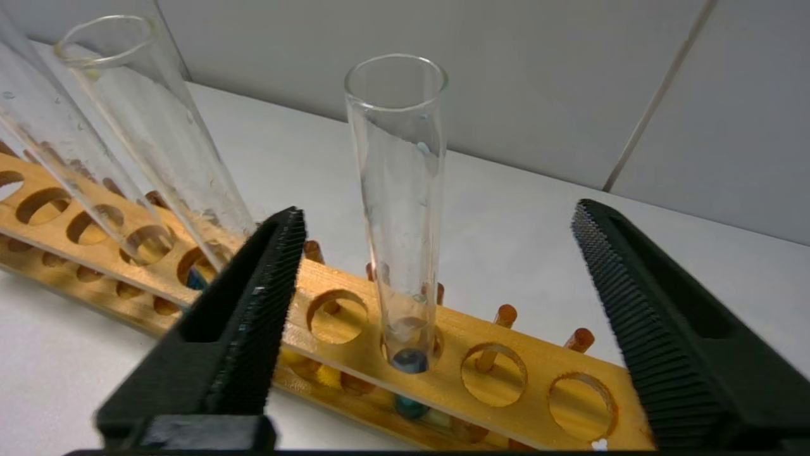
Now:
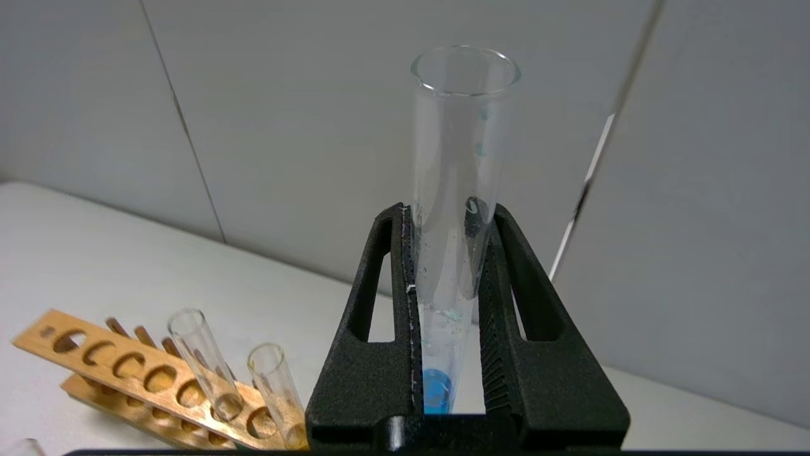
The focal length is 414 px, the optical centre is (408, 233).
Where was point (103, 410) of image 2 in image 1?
[12, 271]
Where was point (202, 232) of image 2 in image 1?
hidden
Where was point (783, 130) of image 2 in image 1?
out of view
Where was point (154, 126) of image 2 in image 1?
out of view
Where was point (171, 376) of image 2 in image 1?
[67, 204]
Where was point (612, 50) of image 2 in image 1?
out of view
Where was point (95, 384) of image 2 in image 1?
[0, 239]
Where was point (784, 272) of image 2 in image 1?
out of view
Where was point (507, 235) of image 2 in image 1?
on the gripper
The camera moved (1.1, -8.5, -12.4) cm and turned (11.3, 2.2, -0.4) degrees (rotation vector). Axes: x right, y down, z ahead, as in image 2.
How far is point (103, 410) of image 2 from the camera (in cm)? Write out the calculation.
In image 1: (12, 271)
Lens distortion: small
Corrected for the turn = (12, 271) rotated by (-11.3, -2.2, 0.4) degrees = (-37, 356)
Shift in x = -37 - 103 = -140 px
Pixels from centre = -37 - 408 = -445 px
Depth = (focal length × move right - pixels from centre × move ahead) / shift = (414 × 1.1 - (-445) × (-12.4)) / (-140) = (455.4 - 5518) / (-140) = -5062.6 / (-140) = 36.2 cm
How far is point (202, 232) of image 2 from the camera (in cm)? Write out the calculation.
In image 1: hidden, so can't triangulate
Estimated depth ≈ 55.2 cm
